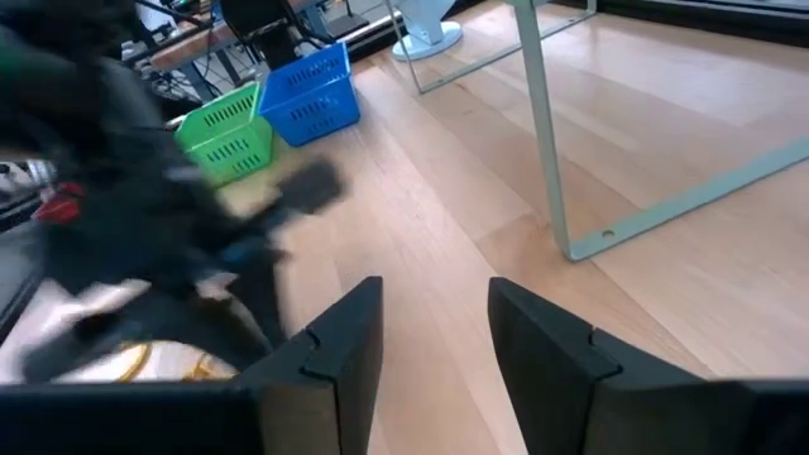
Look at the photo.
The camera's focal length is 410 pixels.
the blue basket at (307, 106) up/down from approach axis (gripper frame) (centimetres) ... up: 1.9
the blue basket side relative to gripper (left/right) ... left
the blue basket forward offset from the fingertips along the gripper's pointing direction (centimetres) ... 37.4
